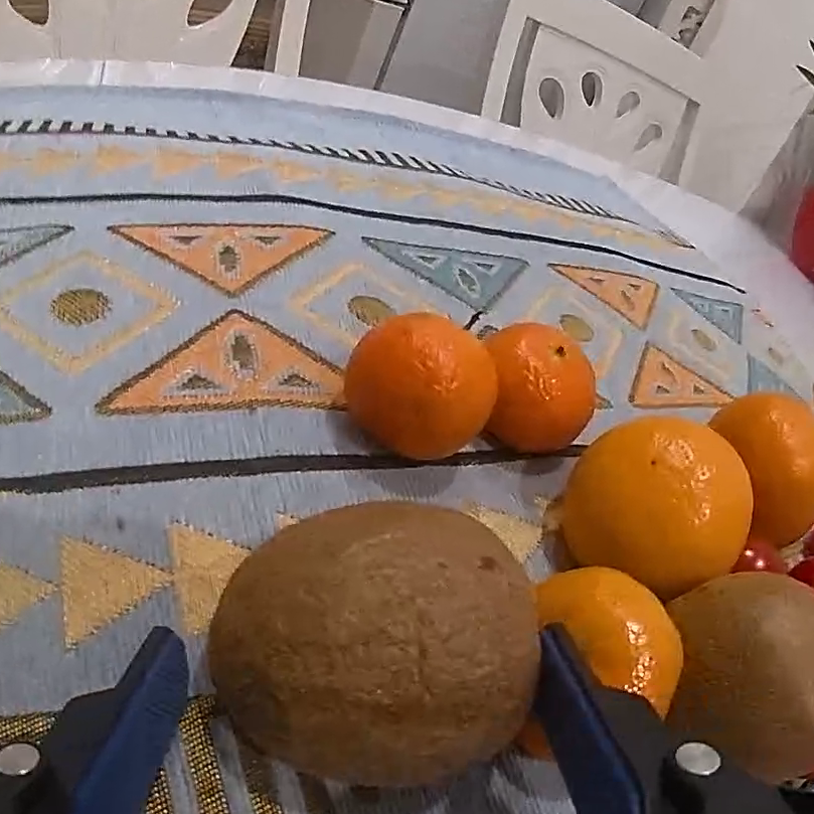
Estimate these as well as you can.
* **the brown kiwi width estimate:** 6.0 cm
